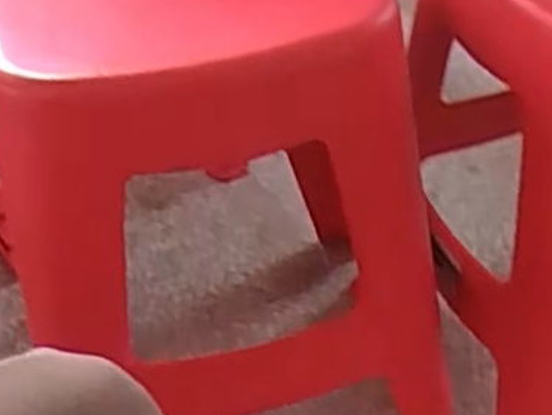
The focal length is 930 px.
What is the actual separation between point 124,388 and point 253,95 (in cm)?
21.0

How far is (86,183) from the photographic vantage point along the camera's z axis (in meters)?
0.67

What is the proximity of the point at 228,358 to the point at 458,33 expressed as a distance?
13.73 inches

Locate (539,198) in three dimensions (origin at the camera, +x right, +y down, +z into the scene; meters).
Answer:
(0.197, -0.007, 0.688)

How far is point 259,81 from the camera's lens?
1.804 ft

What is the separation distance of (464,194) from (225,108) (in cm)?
62.2

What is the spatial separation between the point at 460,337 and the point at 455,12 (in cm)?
36.2

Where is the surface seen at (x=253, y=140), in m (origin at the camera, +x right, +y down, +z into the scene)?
(-0.014, -0.044, 0.612)

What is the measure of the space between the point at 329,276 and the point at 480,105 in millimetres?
280

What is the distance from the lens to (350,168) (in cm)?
68.6

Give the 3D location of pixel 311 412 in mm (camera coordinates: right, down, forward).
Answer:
(36, 207, 935)

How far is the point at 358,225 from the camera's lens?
737 millimetres

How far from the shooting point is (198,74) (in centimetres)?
56.0

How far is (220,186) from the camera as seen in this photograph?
4.105ft

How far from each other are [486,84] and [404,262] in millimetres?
227

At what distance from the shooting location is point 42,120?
62.2 centimetres

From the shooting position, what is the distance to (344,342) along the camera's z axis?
0.73 m

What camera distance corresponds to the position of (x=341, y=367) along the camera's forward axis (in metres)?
0.73
